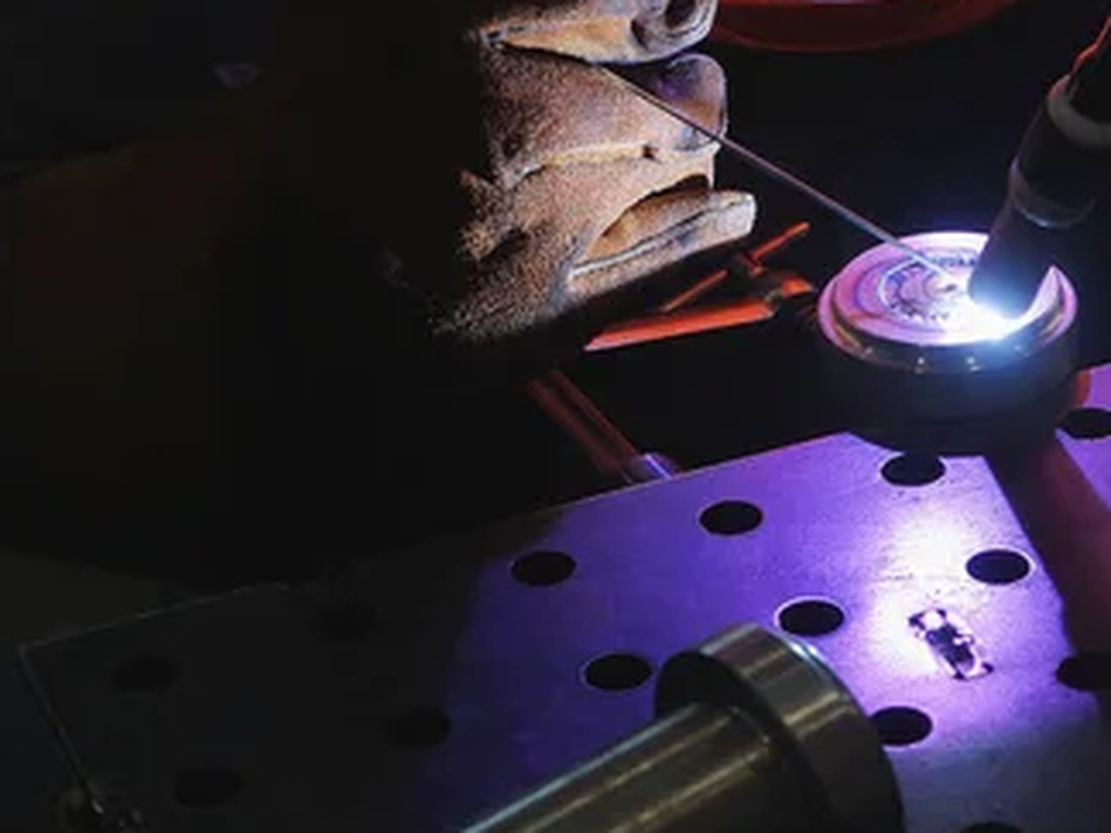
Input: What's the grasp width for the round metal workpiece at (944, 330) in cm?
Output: 7
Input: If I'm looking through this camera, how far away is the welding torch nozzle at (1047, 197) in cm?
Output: 89
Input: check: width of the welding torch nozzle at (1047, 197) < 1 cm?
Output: nope
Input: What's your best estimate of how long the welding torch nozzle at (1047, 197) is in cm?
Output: 6
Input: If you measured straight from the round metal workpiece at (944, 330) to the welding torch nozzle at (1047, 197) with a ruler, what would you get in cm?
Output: 6
